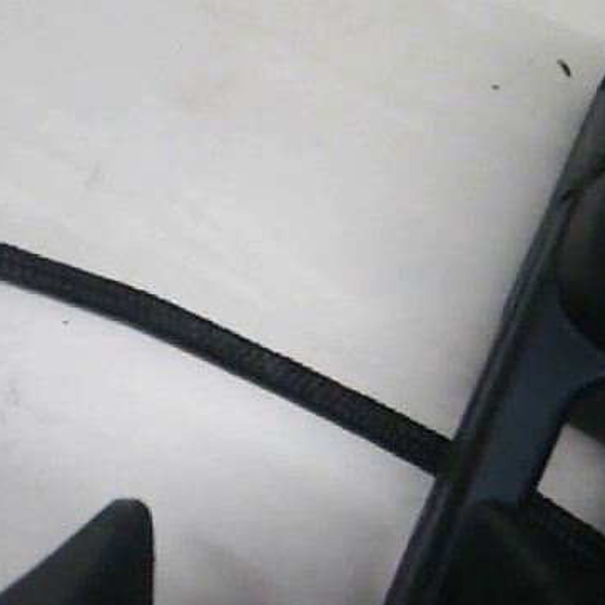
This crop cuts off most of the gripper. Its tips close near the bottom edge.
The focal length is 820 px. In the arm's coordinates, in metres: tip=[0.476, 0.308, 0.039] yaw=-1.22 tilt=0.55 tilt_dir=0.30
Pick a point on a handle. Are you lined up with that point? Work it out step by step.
Handle: at (490, 435)
Spot straight below the gripper: (282, 578)
Gap right in the image ≈ 0.031 m
Gap up in the image ≈ 0.025 m
Image right, in the arm's axes = (cos(yaw), sin(yaw)) = (cos(-1.22), sin(-1.22)) = (0.344, -0.939)
Image up, in the arm's axes = (-sin(yaw), cos(yaw)) = (0.939, 0.344)
Move = gap right · image right + gap up · image up = 0.031 · (0.344, -0.939) + 0.025 · (0.939, 0.344) = (0.034, -0.021) m
Goal = tip + move = (0.476, 0.308) + (0.034, -0.021) = (0.510, 0.287) m
Distance to move = √(0.034² + (-0.021)²) = 0.040 m
Lined up (within 0.02 m)? 0.040 ≥ 0.02, so no
